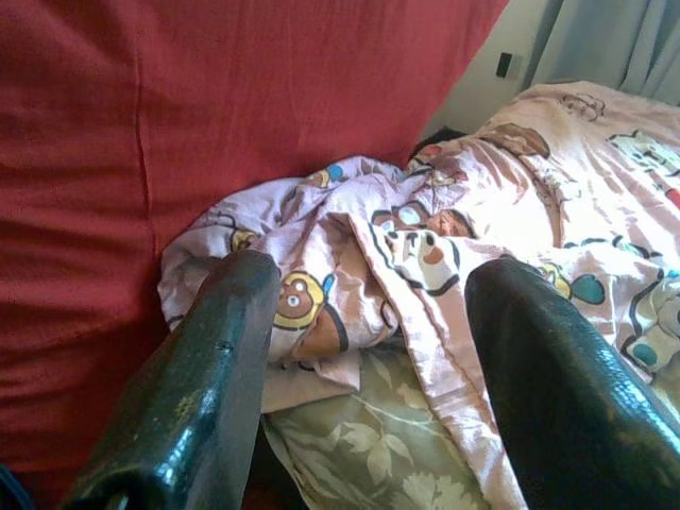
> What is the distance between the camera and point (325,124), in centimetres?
~64.3 cm
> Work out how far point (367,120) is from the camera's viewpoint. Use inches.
~28.3 in
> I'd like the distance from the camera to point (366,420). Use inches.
~19.7 in
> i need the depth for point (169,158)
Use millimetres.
~463 mm
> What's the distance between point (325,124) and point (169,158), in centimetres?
~25.8 cm
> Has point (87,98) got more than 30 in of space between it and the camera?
No
